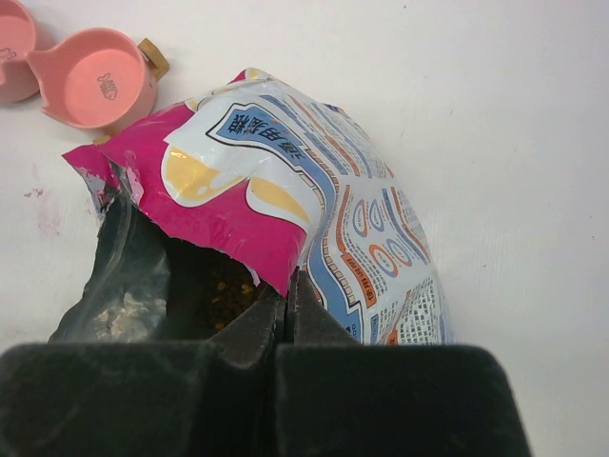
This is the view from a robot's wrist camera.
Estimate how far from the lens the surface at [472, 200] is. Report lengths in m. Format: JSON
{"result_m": 0.459}

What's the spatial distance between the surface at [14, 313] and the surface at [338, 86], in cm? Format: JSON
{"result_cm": 50.0}

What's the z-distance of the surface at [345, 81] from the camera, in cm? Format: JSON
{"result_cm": 48.4}

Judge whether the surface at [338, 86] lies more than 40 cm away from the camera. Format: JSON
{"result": true}

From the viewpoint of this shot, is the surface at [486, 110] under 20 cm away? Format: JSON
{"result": false}

